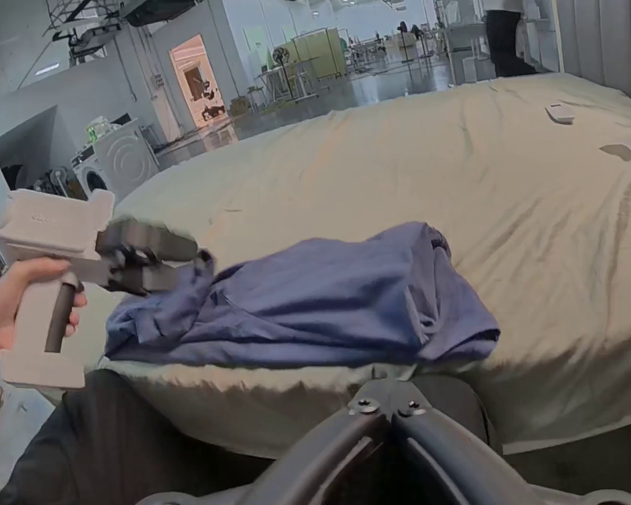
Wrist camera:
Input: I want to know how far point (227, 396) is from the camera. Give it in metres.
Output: The distance from the camera to point (227, 396) is 0.310 m.
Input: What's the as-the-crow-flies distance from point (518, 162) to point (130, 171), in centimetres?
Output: Point (518, 162) and point (130, 171) sit about 312.7 cm from each other.
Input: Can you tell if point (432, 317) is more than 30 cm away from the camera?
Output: Nope.
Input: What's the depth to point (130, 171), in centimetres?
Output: The distance between the lens and point (130, 171) is 270.5 cm.
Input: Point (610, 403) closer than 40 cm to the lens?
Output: Yep.
